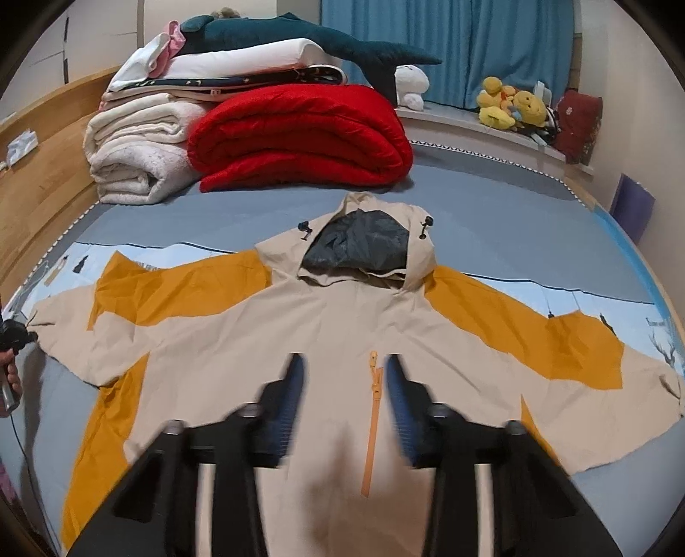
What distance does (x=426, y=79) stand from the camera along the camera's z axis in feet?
2.621

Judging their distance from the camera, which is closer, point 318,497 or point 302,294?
point 318,497

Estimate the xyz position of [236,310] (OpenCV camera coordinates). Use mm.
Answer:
(-140, 27, 326)

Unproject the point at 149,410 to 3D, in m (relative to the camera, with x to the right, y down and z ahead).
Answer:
(-0.228, 0.141, 0.224)

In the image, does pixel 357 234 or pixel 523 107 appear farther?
pixel 523 107

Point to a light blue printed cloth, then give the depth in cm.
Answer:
(557,295), 36.7 cm

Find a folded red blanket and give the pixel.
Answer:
(299,137)

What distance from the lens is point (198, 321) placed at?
31.5 centimetres

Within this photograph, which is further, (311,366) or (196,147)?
(196,147)

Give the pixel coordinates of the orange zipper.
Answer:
(372, 435)

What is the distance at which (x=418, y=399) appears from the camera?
0.085 meters

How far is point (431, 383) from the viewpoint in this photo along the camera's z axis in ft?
0.890

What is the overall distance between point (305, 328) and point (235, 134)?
49.3cm

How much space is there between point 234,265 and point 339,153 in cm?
34.6

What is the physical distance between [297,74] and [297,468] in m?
0.768

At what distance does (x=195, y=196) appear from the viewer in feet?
2.019

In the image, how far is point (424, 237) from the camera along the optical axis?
1.047 ft

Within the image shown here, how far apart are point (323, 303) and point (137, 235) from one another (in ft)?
1.791

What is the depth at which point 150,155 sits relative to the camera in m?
0.517

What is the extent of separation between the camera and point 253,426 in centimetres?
7.2
